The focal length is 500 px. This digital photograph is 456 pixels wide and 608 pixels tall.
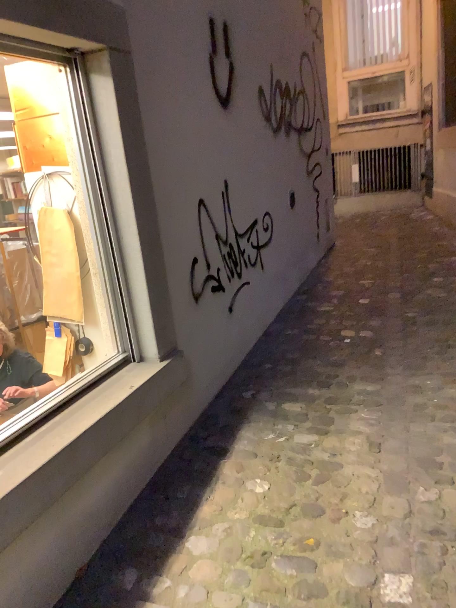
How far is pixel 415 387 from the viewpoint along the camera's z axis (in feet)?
7.68

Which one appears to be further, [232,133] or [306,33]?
[306,33]

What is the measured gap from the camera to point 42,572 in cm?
145

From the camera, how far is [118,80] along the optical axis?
1.78m

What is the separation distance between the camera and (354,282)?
3.88 meters

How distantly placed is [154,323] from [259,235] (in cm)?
133

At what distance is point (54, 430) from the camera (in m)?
1.55

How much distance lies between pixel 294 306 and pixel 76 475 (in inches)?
88.3

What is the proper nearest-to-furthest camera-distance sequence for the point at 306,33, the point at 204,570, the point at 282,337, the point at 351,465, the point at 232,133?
1. the point at 204,570
2. the point at 351,465
3. the point at 232,133
4. the point at 282,337
5. the point at 306,33

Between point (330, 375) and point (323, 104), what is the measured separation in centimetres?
327

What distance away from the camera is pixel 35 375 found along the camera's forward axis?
1.60 m

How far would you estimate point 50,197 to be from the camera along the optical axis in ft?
5.50

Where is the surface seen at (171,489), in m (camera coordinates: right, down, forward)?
(-0.21, 0.72, 1.88)

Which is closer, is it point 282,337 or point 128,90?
point 128,90

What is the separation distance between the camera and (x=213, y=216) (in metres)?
2.57

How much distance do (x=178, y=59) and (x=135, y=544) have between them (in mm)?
1927

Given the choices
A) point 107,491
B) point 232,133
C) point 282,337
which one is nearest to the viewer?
point 107,491

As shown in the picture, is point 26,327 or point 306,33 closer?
point 26,327

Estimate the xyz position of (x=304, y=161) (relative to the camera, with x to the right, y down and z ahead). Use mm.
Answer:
(637, -1122, 4164)

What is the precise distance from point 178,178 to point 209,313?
0.69 meters

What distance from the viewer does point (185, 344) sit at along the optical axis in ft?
7.42

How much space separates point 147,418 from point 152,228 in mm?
734

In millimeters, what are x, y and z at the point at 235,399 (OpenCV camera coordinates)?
(40, 493, 2445)
